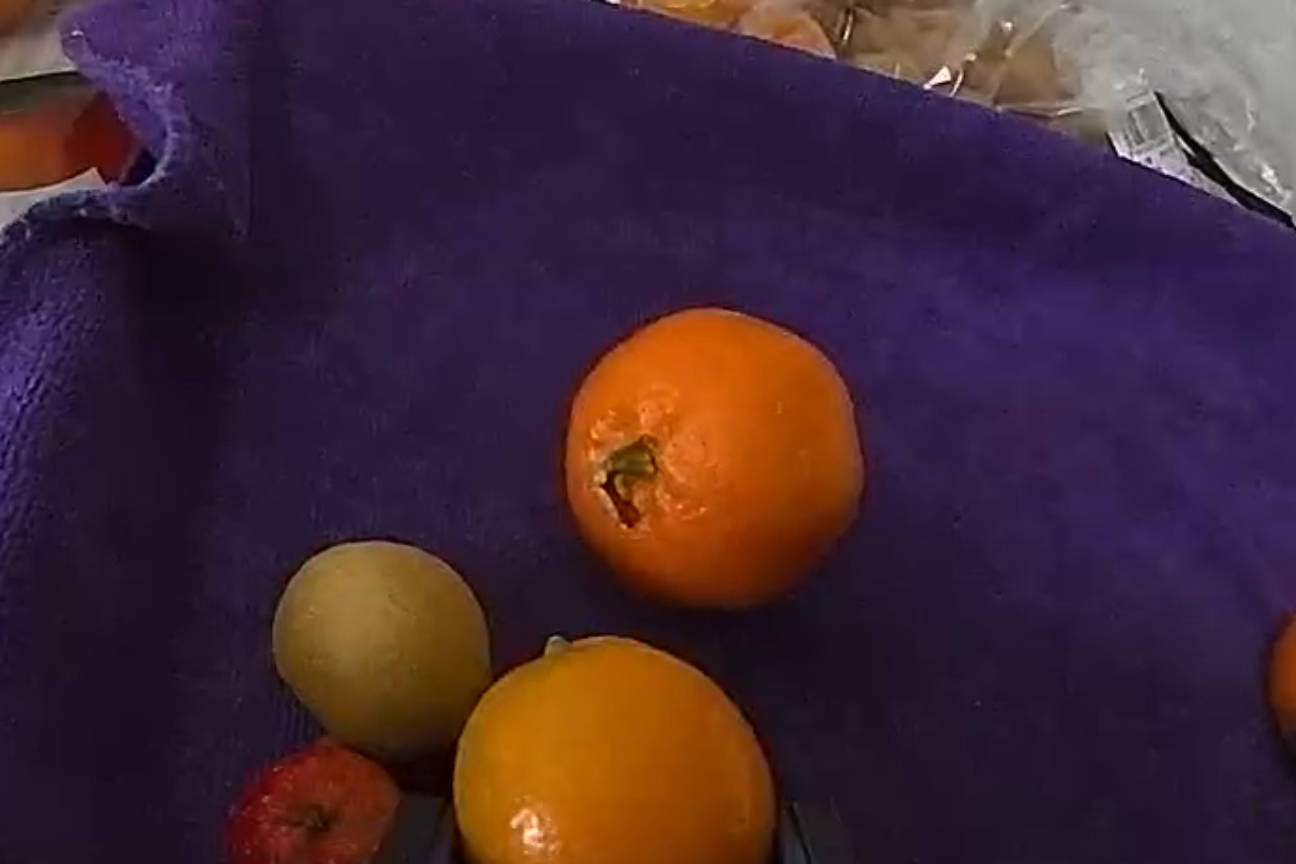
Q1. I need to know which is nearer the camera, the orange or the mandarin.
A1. The orange

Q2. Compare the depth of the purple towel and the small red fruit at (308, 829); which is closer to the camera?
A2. The small red fruit

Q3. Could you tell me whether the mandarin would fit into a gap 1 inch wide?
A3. No

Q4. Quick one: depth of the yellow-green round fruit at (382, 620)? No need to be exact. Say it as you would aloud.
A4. Five inches

